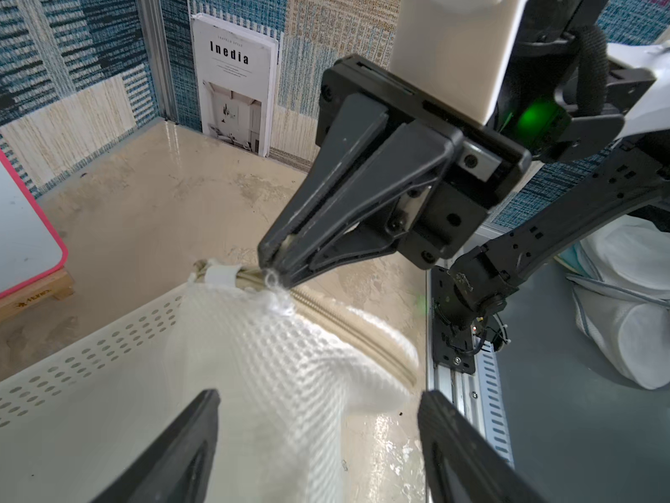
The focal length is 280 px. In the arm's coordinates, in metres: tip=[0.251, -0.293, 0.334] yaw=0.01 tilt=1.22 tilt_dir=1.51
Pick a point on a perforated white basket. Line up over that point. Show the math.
Perforated white basket: at (64, 382)
Going straight down, the gripper lands at: (271, 487)
Gap right in the image ≈ -0.234 m
Gap up in the image ≈ 0.076 m
Image right, in the arm's axes = (cos(yaw), sin(yaw)) = (cos(0.01), sin(0.01)) = (1.000, 0.010)
Image up, in the arm's axes = (-sin(yaw), cos(yaw)) = (-0.010, 1.000)
Move = gap right × image right + gap up × image up = -0.234 × (1.000, 0.010) + 0.076 × (-0.010, 1.000) = (-0.235, 0.074) m
New position = tip + move = (0.251, -0.293) + (-0.235, 0.074) = (0.016, -0.219) m
Length of the move = √((-0.235)² + 0.074²) = 0.246 m
Lined up before the move (within 0.02 m)? 0.246 ≥ 0.02, so no
